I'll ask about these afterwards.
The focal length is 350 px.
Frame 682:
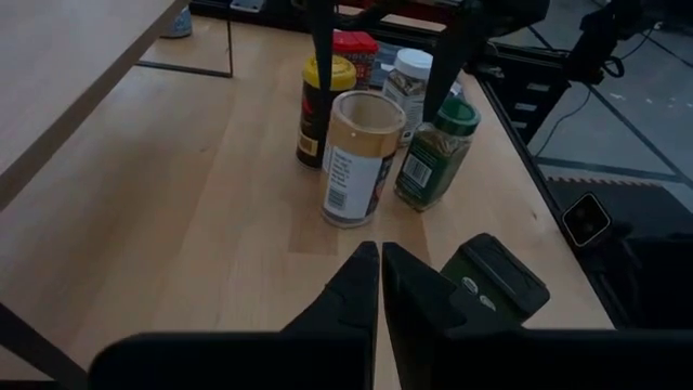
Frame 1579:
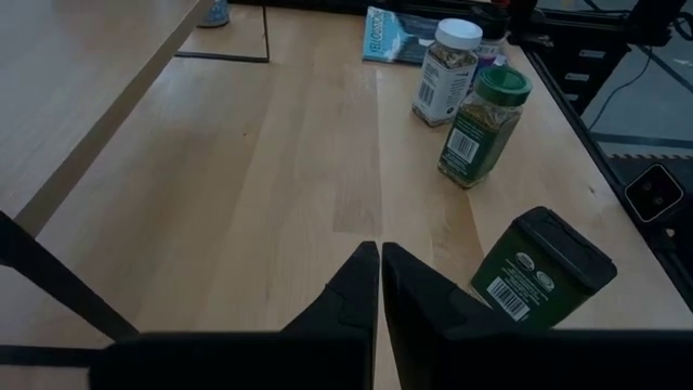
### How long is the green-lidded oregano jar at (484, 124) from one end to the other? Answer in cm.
It comes to about 11 cm.

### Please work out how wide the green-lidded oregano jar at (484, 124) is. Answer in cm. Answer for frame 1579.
It measures about 5 cm.

